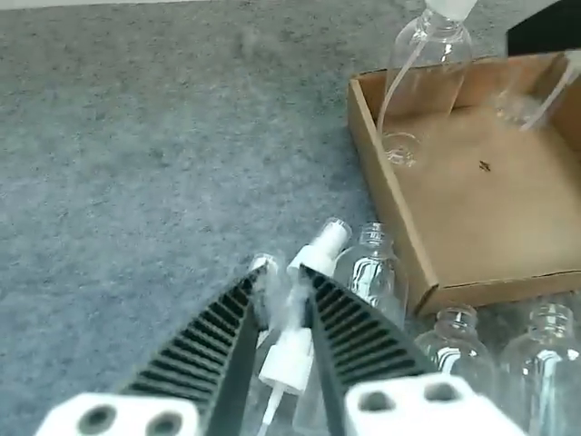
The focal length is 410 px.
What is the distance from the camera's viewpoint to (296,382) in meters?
0.191

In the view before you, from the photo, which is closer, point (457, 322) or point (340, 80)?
point (457, 322)

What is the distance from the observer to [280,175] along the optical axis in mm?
279

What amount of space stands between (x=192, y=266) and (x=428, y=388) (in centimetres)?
18.5

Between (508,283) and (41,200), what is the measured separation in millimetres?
283

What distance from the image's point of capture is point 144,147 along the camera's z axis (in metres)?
0.295

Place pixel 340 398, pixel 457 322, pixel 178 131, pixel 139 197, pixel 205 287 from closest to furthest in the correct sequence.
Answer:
pixel 340 398, pixel 457 322, pixel 205 287, pixel 139 197, pixel 178 131

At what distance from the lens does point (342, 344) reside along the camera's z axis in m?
0.096

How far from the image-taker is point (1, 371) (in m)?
0.214

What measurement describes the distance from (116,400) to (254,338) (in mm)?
45

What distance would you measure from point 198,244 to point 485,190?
0.614 feet

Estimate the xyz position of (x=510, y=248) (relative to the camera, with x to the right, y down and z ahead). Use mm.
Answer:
(131, 18, 245)

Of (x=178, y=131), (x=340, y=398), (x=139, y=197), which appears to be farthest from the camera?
(x=178, y=131)

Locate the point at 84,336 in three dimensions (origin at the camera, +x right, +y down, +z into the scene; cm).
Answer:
(-11.1, 6.4, 22.3)

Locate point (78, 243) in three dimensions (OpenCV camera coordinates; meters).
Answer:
(-0.130, 0.016, 0.254)

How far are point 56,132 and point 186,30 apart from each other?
145 mm

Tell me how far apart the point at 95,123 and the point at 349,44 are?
0.709 feet

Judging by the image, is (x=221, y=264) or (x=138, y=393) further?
(x=221, y=264)

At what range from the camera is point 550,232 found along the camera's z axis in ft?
0.822

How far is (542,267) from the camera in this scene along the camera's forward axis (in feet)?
0.782

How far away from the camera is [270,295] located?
0.395 feet

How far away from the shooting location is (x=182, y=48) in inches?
13.93

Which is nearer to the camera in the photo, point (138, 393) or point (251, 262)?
point (138, 393)
